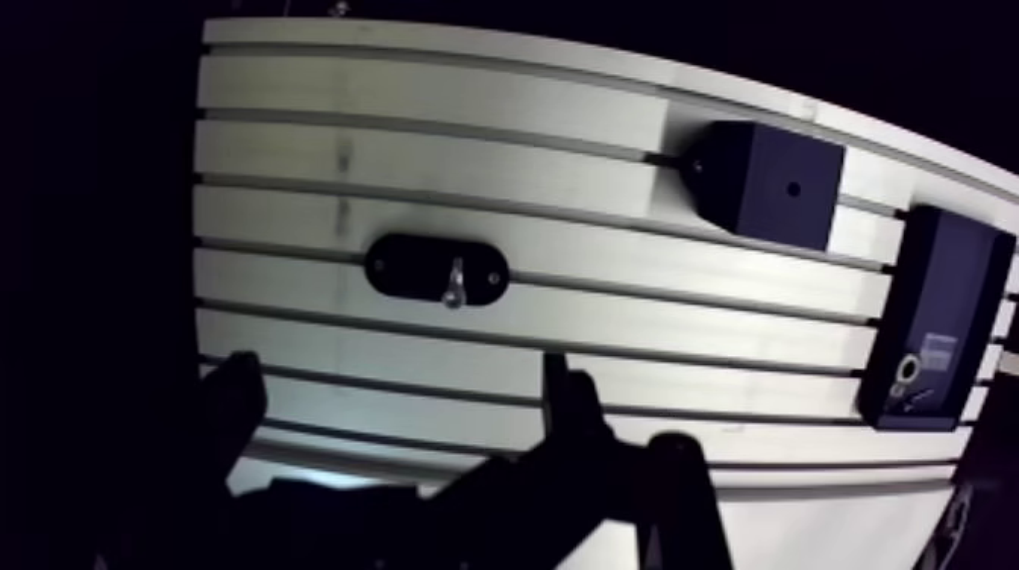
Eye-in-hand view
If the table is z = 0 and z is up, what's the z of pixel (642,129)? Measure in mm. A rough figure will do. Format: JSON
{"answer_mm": 0}
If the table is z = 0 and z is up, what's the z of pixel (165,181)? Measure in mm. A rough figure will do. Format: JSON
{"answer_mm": 16}
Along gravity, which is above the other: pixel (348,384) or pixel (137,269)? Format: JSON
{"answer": "pixel (137,269)"}
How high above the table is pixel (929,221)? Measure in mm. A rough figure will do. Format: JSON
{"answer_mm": 23}
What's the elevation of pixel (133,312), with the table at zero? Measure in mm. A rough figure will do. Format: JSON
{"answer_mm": 42}
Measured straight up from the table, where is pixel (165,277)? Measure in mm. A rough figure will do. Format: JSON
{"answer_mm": 23}
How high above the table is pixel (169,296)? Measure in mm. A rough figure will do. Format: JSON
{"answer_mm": 24}
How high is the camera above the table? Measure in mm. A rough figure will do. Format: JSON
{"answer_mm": 411}
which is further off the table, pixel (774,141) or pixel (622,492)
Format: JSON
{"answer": "pixel (622,492)"}
